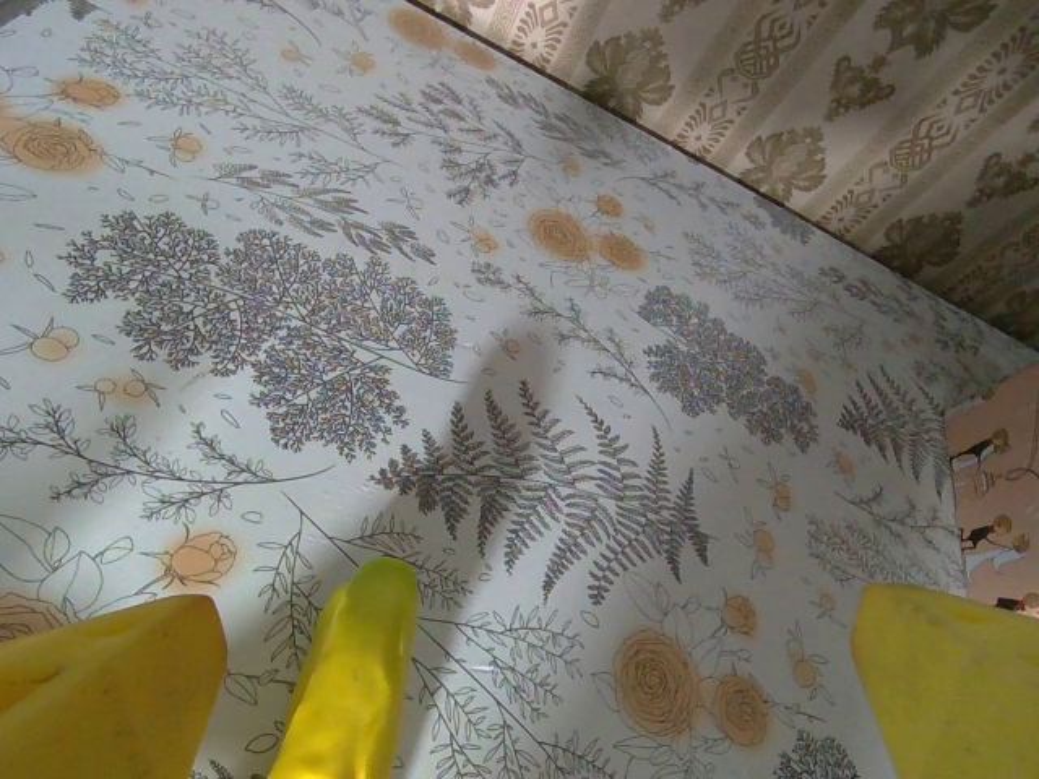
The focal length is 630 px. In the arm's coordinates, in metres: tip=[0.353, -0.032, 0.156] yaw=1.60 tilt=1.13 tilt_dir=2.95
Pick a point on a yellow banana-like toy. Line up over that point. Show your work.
Yellow banana-like toy: pixel (349, 674)
Spot straight below the gripper: (395, 708)
Offset right in the picture ≈ -0.012 m
Offset up in the picture ≈ 0.007 m
Picture right, in the arm's axes = (cos(yaw), sin(yaw)) = (cos(1.60), sin(1.60)) = (-0.029, 1.000)
Picture up, in the arm's axes = (-sin(yaw), cos(yaw)) = (-1.000, -0.029)
Move = offset right × picture right + offset up × picture up = -0.012 × (-0.029, 1.000) + 0.007 × (-1.000, -0.029) = (-0.007, -0.012) m
Goal = tip + move = (0.353, -0.032) + (-0.007, -0.012) = (0.346, -0.044) m
Length of the move = √((-0.007)² + (-0.012)²) = 0.014 m
Lined up to begin with (within 0.02 m)? 0.014 < 0.02, so yes
